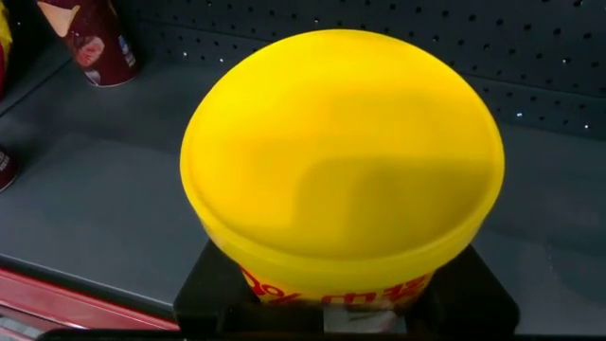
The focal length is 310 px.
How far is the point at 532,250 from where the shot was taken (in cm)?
28.0

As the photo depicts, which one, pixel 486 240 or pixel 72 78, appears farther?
pixel 72 78

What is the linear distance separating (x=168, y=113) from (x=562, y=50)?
0.415 m

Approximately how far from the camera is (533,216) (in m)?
0.303

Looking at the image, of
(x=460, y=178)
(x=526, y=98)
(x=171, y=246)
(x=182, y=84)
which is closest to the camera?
(x=460, y=178)

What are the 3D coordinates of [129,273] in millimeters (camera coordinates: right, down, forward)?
(-140, 81, 250)

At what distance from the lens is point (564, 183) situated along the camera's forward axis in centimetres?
33.0

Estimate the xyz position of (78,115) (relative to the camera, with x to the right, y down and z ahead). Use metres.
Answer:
(-0.258, -0.065, 0.355)

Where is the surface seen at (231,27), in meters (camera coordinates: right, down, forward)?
(-0.088, -0.174, 0.378)

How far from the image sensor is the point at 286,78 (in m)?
0.079

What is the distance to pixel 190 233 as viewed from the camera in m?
0.275

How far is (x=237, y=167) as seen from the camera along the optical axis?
6.6cm

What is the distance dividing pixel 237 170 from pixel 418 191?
3.7 cm

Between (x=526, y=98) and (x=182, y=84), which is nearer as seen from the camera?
(x=526, y=98)

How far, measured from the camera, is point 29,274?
255 millimetres

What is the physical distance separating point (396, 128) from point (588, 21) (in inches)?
13.22

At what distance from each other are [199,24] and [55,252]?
0.946 ft

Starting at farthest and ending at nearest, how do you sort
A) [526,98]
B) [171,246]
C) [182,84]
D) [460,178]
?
[182,84] > [526,98] > [171,246] > [460,178]

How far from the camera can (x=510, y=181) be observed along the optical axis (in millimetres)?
327

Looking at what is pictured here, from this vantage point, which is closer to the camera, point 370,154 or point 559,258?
point 370,154

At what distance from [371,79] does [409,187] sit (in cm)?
3.1

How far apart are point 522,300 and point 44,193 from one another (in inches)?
16.79

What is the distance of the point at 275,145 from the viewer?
6.9cm
